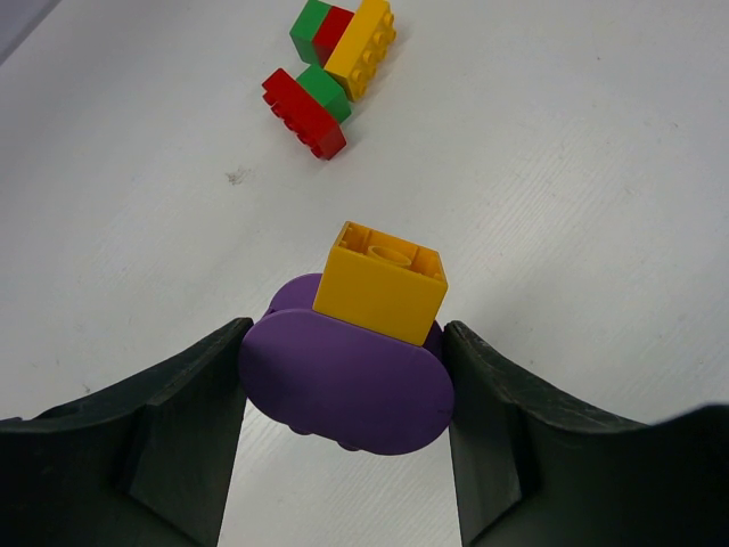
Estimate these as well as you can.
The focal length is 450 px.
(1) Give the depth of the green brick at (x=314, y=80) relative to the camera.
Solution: 30.4cm
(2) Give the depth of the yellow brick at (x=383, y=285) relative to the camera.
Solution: 11.2cm
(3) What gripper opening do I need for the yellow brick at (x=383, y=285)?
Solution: 3.0cm
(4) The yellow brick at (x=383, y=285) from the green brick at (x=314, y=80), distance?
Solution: 24.0cm
